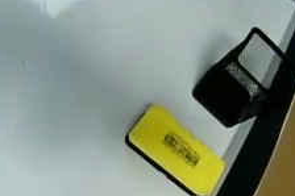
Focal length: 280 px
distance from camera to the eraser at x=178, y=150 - 30 cm
